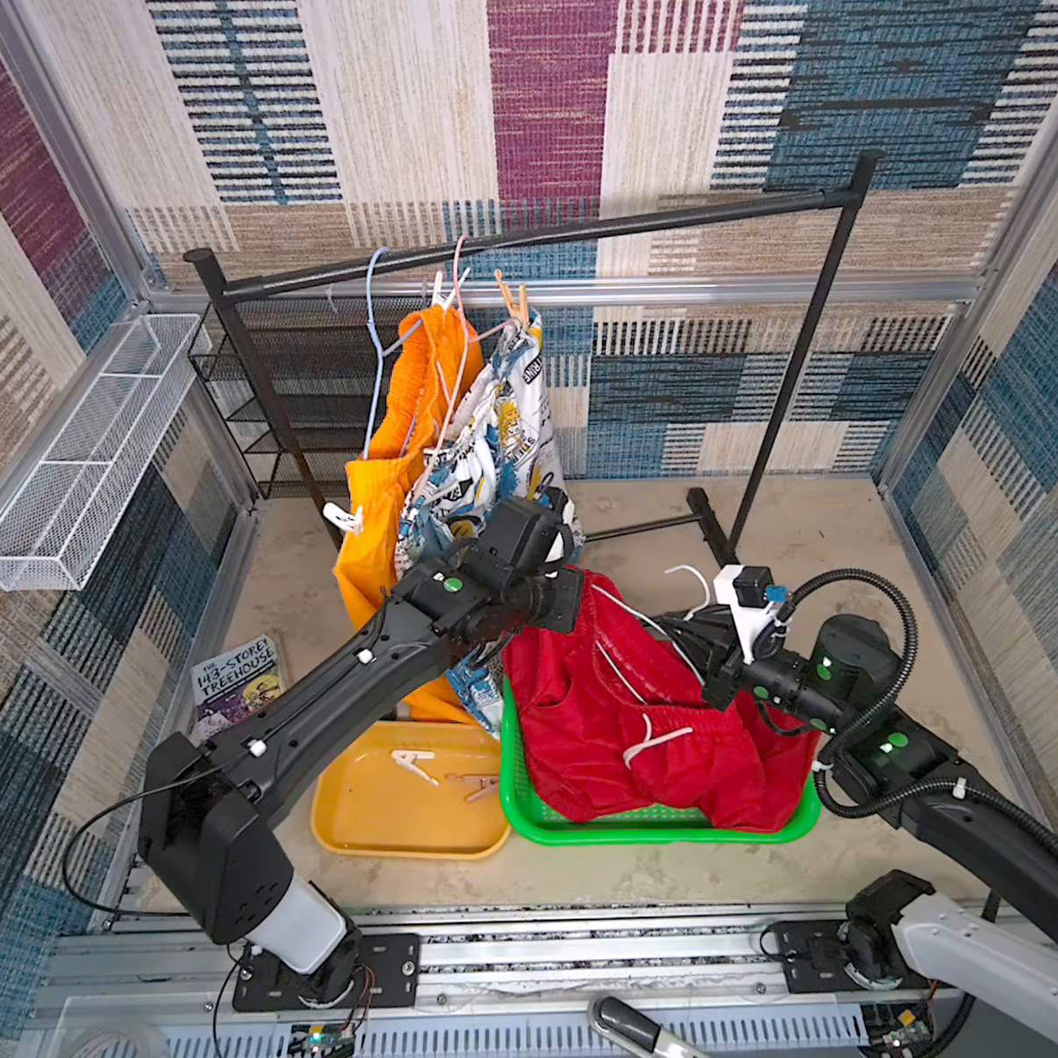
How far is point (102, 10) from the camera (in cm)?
71.0
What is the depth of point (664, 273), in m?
0.96
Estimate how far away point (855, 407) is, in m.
1.16
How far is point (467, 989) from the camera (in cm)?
73.8
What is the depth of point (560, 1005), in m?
0.73
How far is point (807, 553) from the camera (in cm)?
112.6
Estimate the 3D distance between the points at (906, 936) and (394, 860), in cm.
55.7
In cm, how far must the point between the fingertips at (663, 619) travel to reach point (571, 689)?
15.5
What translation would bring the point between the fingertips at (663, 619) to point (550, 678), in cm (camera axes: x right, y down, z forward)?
-12.2, 8.0, 7.9
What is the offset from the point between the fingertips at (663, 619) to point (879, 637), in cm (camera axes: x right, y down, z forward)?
15.8, -0.1, -15.3
